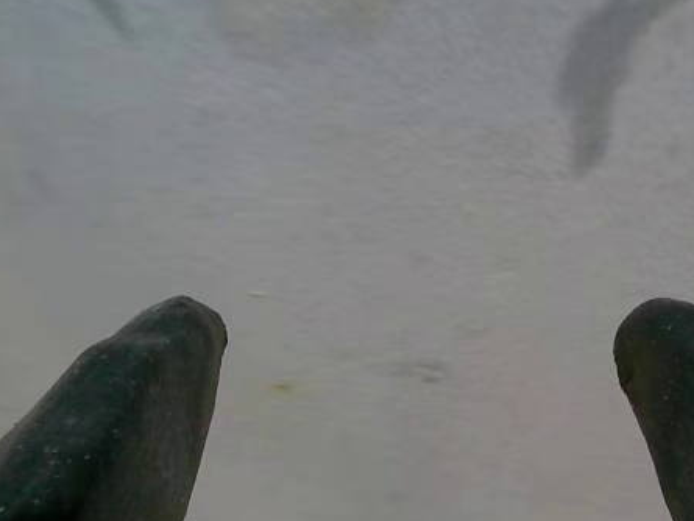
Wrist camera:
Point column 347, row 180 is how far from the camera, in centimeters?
22.6 centimetres
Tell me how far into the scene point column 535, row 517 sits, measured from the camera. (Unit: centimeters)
31.1 centimetres
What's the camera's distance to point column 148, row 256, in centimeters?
27.1 centimetres
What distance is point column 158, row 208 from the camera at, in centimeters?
25.4 centimetres
